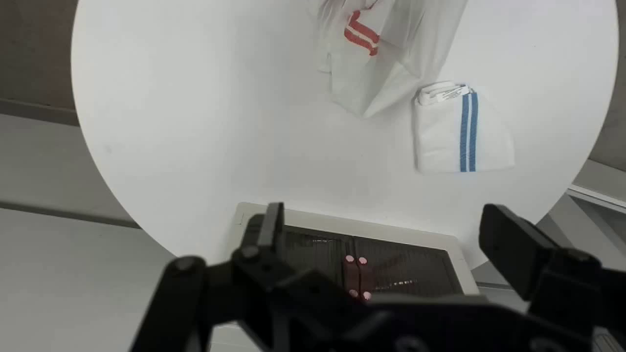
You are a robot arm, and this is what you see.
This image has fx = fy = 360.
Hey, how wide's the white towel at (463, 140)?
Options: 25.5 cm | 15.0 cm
15.0 cm
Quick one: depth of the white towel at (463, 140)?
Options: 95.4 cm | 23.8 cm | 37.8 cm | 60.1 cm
60.1 cm
